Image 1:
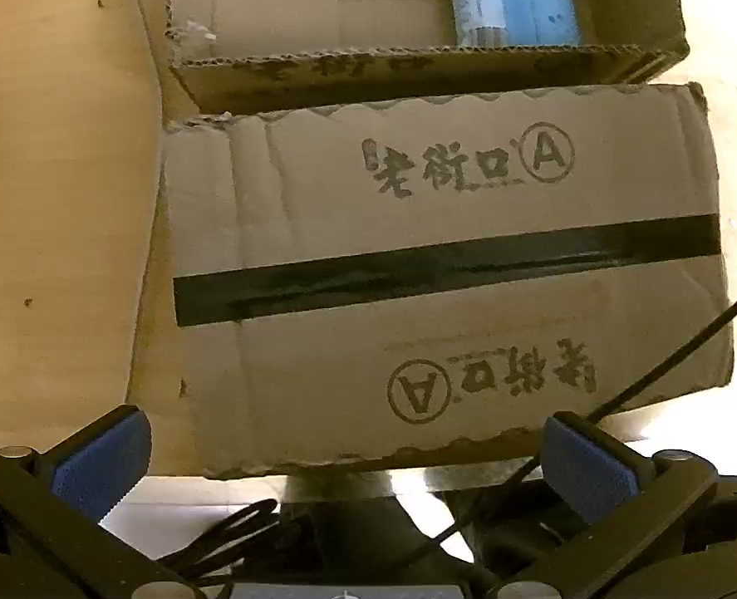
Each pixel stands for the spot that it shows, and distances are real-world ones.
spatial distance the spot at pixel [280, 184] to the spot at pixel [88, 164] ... 13.9 cm.
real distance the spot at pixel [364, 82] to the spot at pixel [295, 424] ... 14.5 cm.
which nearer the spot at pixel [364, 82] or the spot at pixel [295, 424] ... The spot at pixel [295, 424].
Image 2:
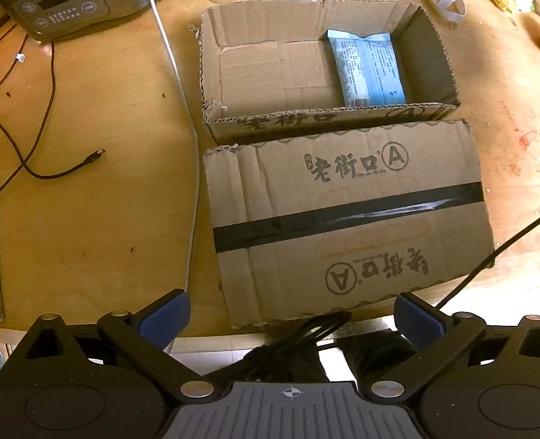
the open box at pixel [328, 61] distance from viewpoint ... 32.3 cm.
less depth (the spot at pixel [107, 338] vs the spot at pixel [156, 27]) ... The spot at pixel [107, 338].
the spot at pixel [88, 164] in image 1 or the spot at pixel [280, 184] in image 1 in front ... The spot at pixel [280, 184] in image 1.
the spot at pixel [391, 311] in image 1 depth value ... 21.9 cm.
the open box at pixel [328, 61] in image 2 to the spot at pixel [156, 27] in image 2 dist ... 21.9 cm.
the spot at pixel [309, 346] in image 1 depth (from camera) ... 21.6 cm.
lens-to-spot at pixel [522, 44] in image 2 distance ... 34.0 cm.
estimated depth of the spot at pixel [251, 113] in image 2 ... 31.6 cm.
